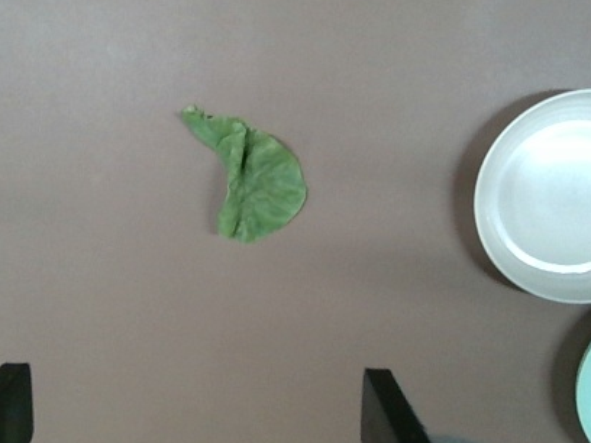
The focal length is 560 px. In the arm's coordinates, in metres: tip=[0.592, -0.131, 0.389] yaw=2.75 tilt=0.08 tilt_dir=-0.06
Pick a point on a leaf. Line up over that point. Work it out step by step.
Leaf: at (265, 191)
Spot straight below the gripper: (252, 203)
Offset right in the image ≈ 0.013 m
Offset up in the image ≈ 0.011 m
Image right, in the arm's axes = (cos(yaw), sin(yaw)) = (cos(2.75), sin(2.75)) = (-0.924, 0.382)
Image up, in the arm's axes = (-sin(yaw), cos(yaw)) = (-0.382, -0.924)
Move = offset right * image right + offset up * image up = 0.013 * (-0.924, 0.382) + 0.011 * (-0.382, -0.924) = (-0.016, -0.005) m
Target = tip + move = (0.592, -0.131) + (-0.016, -0.005) = (0.576, -0.136) m
Length of the move = sqrt((-0.016)^2 + (-0.005)^2) = 0.017 m
Lined up already (within 0.02 m)? 0.017 < 0.02, so yes
